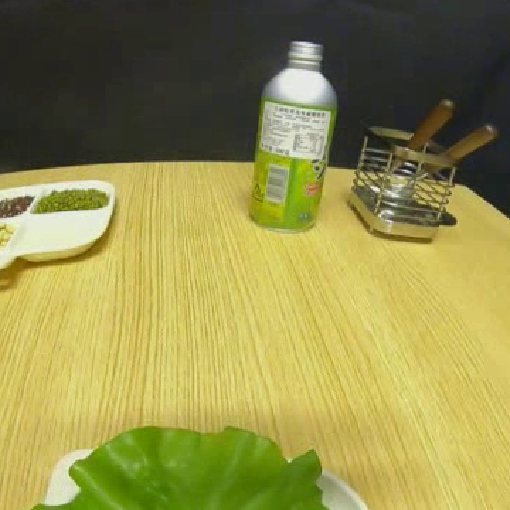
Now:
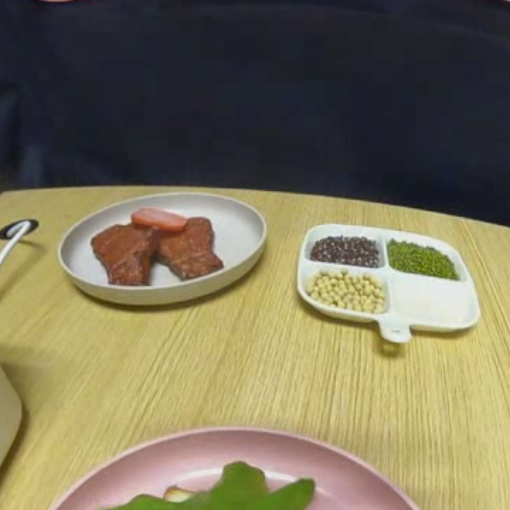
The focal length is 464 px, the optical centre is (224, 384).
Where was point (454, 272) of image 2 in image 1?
[99, 203]
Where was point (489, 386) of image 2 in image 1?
[100, 296]
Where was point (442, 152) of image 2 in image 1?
[135, 105]
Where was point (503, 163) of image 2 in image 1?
[200, 103]
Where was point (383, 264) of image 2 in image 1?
[25, 211]
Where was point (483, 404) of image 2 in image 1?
[84, 313]
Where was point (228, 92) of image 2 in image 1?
out of view
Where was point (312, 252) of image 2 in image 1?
out of view
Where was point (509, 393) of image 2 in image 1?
[121, 298]
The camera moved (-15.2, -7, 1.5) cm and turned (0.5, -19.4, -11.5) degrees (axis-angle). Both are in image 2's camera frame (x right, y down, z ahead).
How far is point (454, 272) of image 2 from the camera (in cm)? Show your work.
Same point in image 1: (99, 203)
Lens distortion: too large to triangulate
Depth: about 37.9 cm
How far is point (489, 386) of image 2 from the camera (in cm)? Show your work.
Same point in image 1: (100, 296)
Lens distortion: too large to triangulate
Depth: about 28.8 cm
